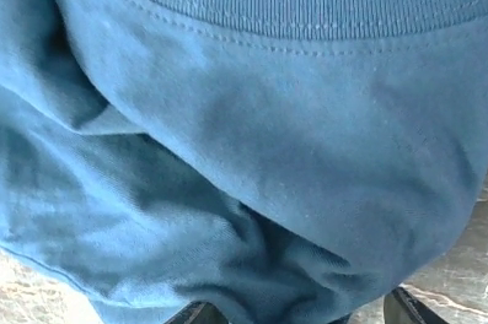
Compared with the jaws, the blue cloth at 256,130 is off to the left.
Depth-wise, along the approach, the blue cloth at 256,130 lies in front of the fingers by 1.5 cm.
